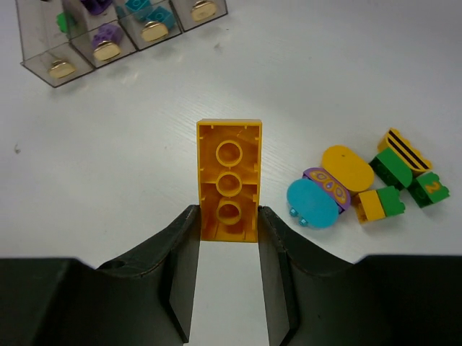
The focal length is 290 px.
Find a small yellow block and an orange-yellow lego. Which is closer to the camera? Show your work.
Small yellow block: pixel (366, 202), depth ≈ 30.6 cm
Orange-yellow lego: pixel (228, 143), depth ≈ 13.7 cm
Compare the depths: 13.7 < 30.6
Answer: orange-yellow lego
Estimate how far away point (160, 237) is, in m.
0.099
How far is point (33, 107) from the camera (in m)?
0.466
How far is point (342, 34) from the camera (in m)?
0.407
